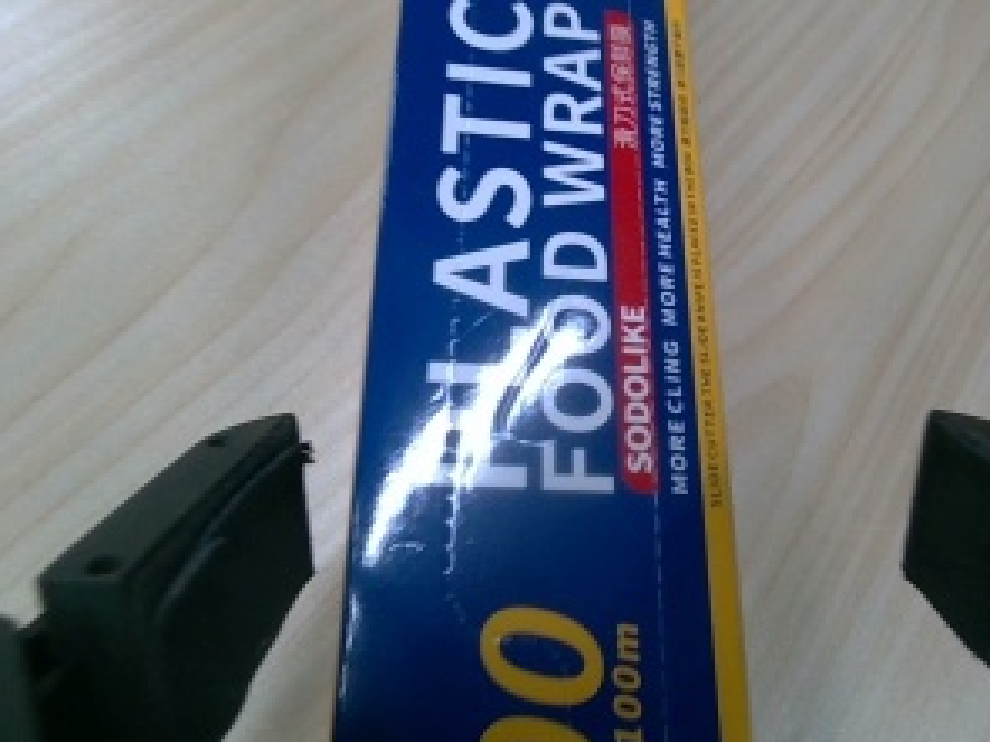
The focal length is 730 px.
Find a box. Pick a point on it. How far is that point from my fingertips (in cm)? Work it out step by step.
Where the fingertips would meet: at (599, 451), depth: about 11.4 cm
Box: at (545, 659), depth: about 11.9 cm
Forward = object depth - fingertip depth = 11.9 - 11.4 = 0.5 cm
Right of the fingertips: about -0.8 cm
Down from the fingertips: about 3.5 cm
Straight-line distance = sqrt(forward^2 + right^2 + down^2) = sqrt(0.5^2 + (-0.8)^2 + 3.5^2) = 3.6 cm
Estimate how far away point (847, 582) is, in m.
0.157
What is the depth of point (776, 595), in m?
0.153
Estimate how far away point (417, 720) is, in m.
0.114
